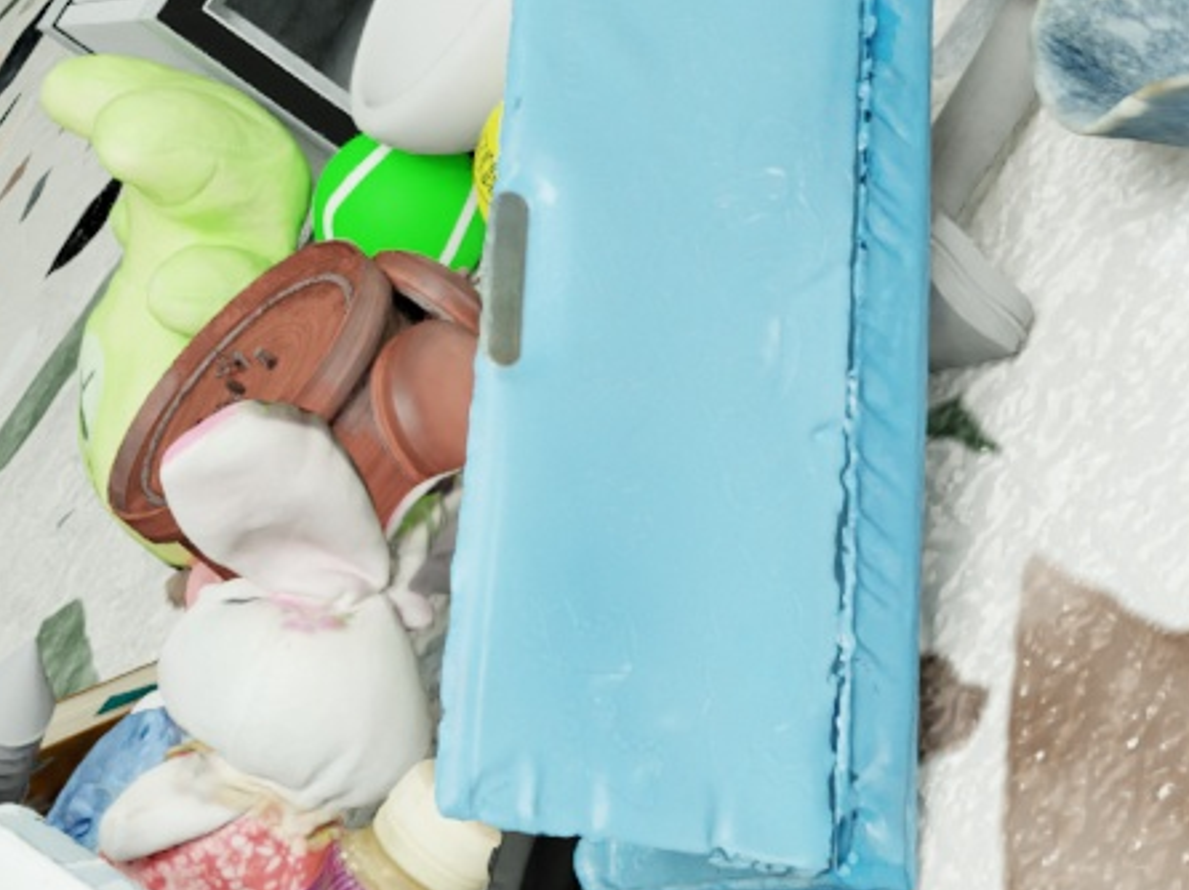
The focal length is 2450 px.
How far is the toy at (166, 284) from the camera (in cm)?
92.4
